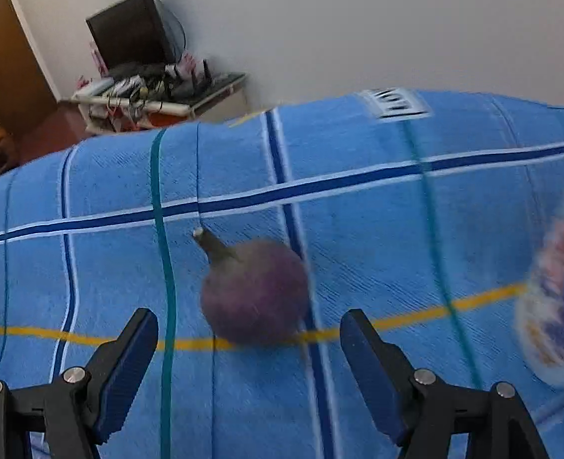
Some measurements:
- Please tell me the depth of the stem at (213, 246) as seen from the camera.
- 13.1 cm
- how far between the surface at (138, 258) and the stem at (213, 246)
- 7.1 cm
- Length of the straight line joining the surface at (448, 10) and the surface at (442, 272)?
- 95.7 cm
